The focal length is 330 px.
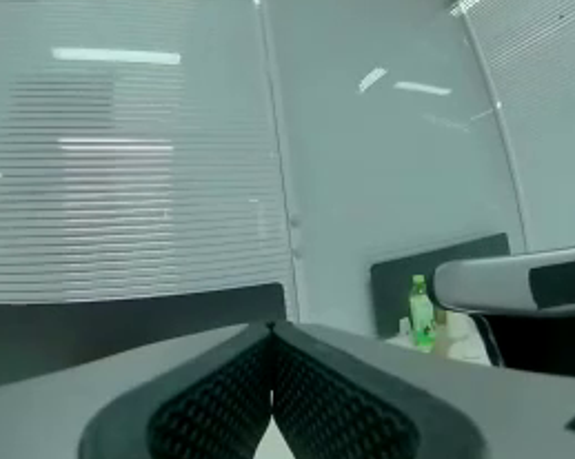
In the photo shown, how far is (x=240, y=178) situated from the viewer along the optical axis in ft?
3.132

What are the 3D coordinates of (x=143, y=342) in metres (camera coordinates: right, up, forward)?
(-0.344, -0.287, 0.778)

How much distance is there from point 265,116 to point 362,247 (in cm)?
52.9

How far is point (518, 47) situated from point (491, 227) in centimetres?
92.8

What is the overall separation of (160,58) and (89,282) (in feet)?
2.225

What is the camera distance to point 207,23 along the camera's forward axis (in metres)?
0.953

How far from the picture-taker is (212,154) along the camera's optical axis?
926 millimetres

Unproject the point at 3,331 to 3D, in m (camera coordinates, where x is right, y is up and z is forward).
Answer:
(-0.649, -0.271, 0.636)

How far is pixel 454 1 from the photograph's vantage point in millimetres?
1561

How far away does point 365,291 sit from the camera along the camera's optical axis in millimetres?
1089

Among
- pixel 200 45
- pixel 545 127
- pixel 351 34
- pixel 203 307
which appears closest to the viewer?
pixel 203 307

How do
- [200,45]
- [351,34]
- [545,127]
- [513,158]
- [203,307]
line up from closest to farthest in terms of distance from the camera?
[203,307], [200,45], [351,34], [545,127], [513,158]

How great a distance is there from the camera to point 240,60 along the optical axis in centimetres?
98.6

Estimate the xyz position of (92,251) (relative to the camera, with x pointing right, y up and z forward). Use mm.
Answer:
(-491, -71, 778)

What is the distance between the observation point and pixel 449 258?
1.206 m

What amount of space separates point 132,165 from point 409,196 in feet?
3.127

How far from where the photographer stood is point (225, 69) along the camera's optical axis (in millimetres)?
963

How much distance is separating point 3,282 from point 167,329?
0.428 meters

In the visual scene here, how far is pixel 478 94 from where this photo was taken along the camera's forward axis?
150.4 centimetres

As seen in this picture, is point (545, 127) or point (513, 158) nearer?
point (545, 127)

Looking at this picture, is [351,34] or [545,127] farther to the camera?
[545,127]

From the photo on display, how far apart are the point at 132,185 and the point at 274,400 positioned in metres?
0.844

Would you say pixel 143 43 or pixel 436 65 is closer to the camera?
pixel 143 43
